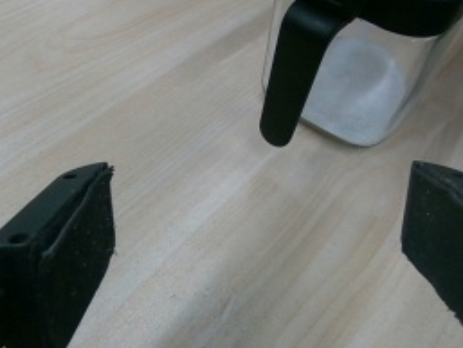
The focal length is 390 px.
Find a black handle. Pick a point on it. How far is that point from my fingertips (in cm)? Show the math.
Where the fingertips would meet: at (262, 181), depth ≈ 11.4 cm
Black handle: at (308, 27), depth ≈ 13.2 cm
Forward = object depth - fingertip depth = 13.2 - 11.4 = 1.8 cm
Right of the fingertips ≈ 1.7 cm
Down from the fingertips ≈ -5.1 cm
Distance = √(forward² + right² + down²) = √(1.8² + 1.7² + (-5.1)²) = 5.7 cm
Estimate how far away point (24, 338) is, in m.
0.067
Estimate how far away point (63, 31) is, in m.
0.240
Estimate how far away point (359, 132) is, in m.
0.190
